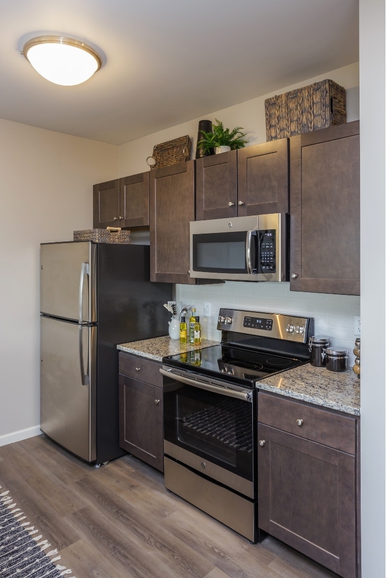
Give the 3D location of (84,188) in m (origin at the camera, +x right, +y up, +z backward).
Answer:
(-0.99, 0.92, -3.66)

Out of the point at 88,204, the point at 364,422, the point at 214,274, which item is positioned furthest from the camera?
the point at 88,204

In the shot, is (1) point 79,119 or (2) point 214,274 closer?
(2) point 214,274

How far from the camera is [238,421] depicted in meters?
2.08

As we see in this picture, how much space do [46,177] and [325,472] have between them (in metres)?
3.02

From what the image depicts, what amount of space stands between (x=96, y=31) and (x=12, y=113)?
1412 mm

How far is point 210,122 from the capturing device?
286 cm

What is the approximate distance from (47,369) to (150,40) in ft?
8.12

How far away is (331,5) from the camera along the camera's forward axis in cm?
173

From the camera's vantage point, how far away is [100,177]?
148 inches

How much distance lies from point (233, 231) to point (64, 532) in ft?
6.33

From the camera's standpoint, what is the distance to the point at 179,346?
2.87m

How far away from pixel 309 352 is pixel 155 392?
3.34ft

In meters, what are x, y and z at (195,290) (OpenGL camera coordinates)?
(0.02, -0.01, -3.19)

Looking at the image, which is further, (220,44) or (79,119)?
(79,119)

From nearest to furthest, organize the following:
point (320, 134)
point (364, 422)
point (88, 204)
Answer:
point (364, 422) → point (320, 134) → point (88, 204)

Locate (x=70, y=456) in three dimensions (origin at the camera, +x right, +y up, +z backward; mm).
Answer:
(-940, -1279, -3064)

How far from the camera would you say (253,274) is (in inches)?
88.3

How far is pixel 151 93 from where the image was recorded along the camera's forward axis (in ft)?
8.63

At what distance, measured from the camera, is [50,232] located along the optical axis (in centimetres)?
345

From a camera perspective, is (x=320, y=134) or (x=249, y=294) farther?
(x=249, y=294)

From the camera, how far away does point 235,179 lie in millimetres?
2395

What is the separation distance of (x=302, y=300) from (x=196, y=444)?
1.06m
